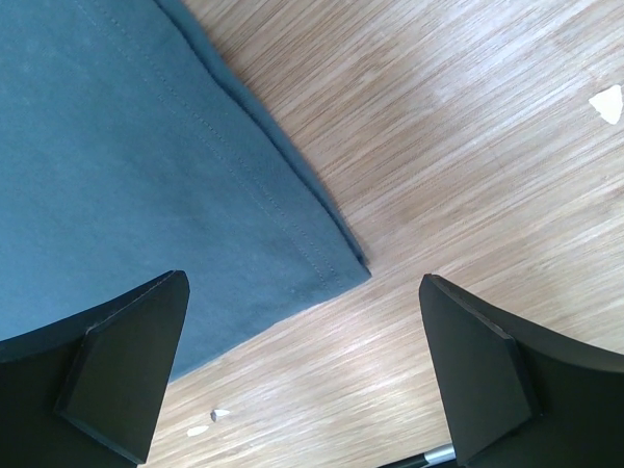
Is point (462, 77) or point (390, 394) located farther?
point (390, 394)

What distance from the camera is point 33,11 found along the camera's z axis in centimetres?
13.8

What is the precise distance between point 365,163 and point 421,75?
3.7 cm

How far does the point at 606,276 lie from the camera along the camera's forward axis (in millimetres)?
179

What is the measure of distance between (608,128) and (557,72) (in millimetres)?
30

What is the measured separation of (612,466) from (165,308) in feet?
0.37

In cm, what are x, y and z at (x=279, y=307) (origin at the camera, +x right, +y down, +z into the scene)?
(-1.6, 3.6, 19.8)

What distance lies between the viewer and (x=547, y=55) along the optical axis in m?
0.14

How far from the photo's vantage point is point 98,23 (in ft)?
0.46

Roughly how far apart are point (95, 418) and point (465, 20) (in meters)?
0.15

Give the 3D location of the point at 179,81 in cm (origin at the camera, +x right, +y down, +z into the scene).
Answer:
(-4.8, -5.5, 14.6)

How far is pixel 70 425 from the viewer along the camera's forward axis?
78 millimetres

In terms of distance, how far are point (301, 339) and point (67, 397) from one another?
14.5cm

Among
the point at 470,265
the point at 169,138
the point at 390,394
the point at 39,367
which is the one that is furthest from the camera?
the point at 390,394

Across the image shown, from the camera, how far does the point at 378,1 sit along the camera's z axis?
0.429 ft

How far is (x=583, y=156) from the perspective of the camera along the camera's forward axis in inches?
5.99

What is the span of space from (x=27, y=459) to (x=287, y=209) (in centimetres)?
11.8

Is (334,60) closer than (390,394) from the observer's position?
Yes

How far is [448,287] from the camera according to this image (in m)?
0.13

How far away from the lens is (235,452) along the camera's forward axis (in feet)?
0.90

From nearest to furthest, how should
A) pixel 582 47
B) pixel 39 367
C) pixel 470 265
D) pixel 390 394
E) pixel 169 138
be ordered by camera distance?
1. pixel 39 367
2. pixel 582 47
3. pixel 169 138
4. pixel 470 265
5. pixel 390 394

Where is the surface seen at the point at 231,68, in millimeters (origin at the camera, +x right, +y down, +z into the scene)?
(-29, -59, 145)

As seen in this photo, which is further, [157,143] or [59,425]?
[157,143]
